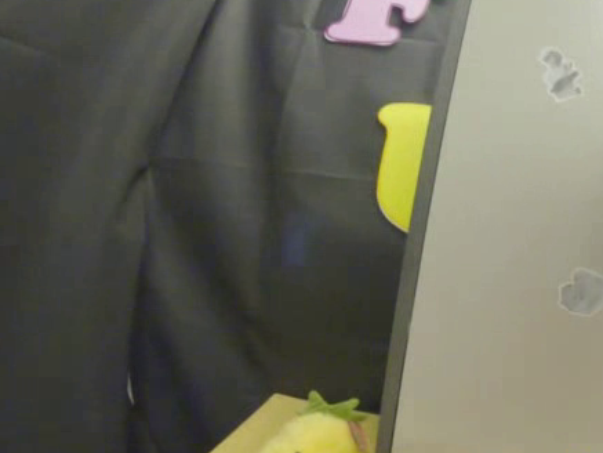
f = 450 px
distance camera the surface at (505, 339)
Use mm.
Approx. 372 millimeters
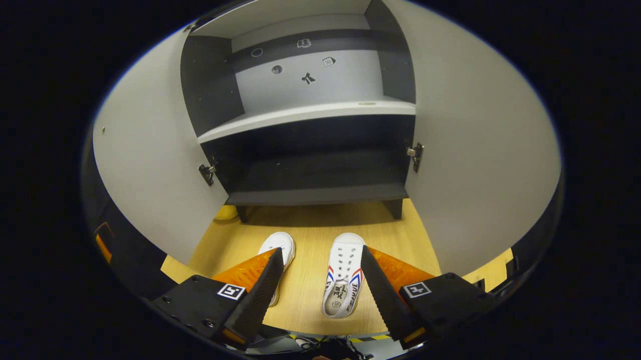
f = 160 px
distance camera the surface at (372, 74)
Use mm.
Approx. 369 millimeters
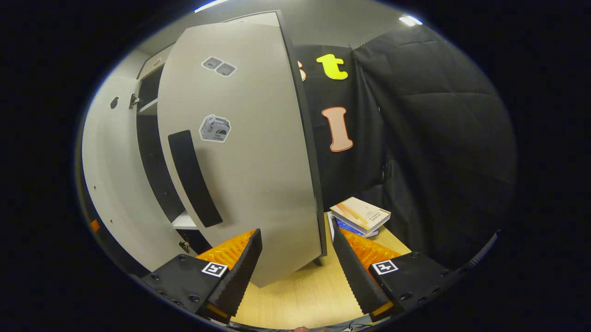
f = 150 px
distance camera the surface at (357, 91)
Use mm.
Approx. 818 millimeters
